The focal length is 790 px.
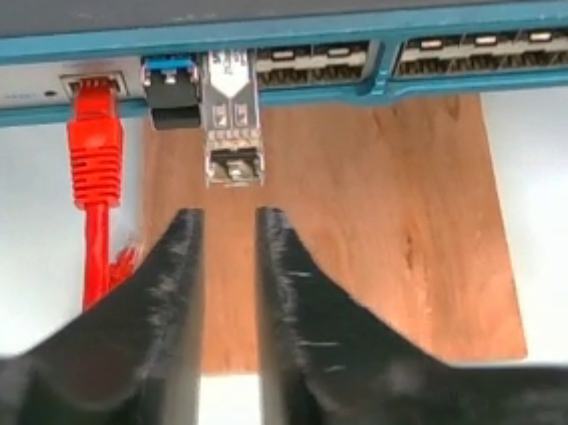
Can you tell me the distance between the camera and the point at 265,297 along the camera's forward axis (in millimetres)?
104

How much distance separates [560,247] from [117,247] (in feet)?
0.882

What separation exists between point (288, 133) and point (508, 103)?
0.489 feet

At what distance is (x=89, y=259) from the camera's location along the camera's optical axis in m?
0.188

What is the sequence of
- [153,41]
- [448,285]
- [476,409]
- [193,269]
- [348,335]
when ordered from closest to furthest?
[476,409] → [348,335] → [193,269] → [153,41] → [448,285]

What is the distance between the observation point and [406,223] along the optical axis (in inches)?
18.82

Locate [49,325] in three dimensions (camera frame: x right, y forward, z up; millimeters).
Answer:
(-140, 466, -67)

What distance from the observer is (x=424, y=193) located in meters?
0.485

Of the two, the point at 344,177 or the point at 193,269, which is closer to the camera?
the point at 193,269

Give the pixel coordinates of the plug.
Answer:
[93, 145]

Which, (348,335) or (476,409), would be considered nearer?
(476,409)

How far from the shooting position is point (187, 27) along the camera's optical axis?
0.597 feet

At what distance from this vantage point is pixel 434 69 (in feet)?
0.709

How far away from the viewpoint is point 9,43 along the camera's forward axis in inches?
7.07

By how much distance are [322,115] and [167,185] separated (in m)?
0.107

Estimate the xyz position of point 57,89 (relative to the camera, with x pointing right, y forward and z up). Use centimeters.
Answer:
(-6.1, 20.5, 3.3)

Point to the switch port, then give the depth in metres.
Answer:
[87, 83], 0.203 metres

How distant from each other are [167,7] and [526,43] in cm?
9.3

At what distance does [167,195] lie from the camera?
1.580 ft
